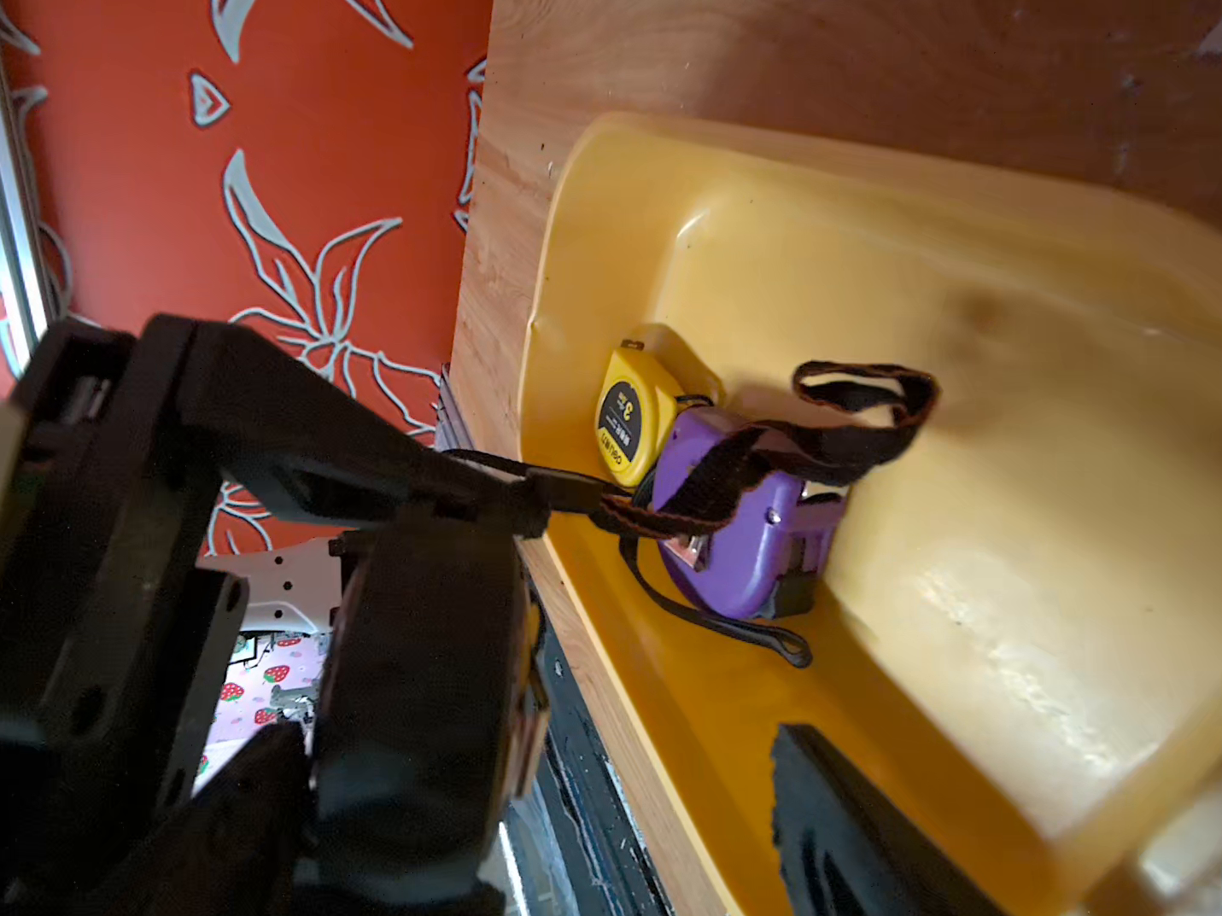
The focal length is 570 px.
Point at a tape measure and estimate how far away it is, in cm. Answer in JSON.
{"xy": [642, 397], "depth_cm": 25.6}
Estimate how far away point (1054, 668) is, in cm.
13.8
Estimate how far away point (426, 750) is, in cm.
8.3
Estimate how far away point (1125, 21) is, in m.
0.126
